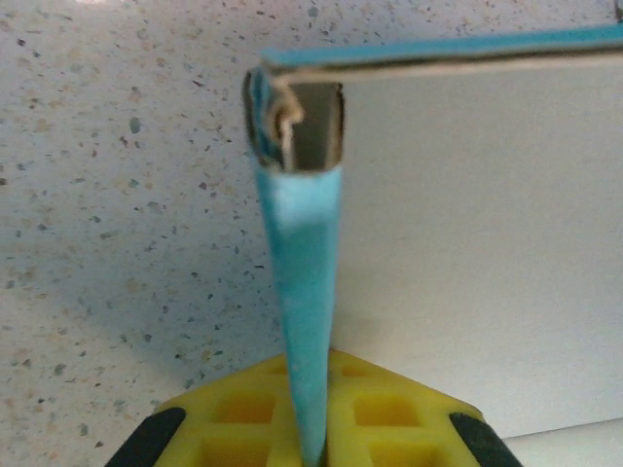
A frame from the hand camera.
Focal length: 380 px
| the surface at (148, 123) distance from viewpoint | 13 cm. |
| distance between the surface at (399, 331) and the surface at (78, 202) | 10 cm. |
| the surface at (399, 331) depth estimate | 10 cm. |
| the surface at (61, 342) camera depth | 11 cm. |
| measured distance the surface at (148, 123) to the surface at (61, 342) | 7 cm. |
